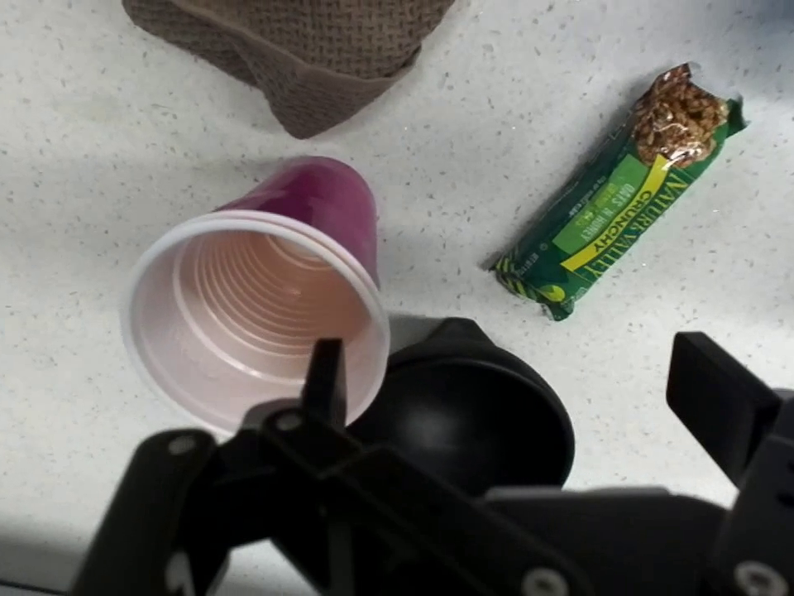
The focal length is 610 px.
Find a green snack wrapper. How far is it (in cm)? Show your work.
Pixel: (615, 198)
Endpoints: (523, 297), (709, 92)
Size in the image = sqrt((709 - 523)^2 + (297 - 92)^2) = 277 px
Real size ≈ 12.7 cm
Depth = focal length * real size / size in the image = 610 * 12.7 / 277 = 28.0 cm
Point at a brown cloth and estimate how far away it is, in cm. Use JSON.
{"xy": [306, 53], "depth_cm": 23.9}
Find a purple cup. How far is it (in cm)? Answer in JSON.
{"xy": [256, 305], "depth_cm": 25.5}
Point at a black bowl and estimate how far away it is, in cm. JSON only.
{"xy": [468, 415], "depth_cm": 34.1}
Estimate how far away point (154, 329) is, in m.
0.22
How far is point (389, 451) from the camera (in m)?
0.10
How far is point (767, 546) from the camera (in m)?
0.08
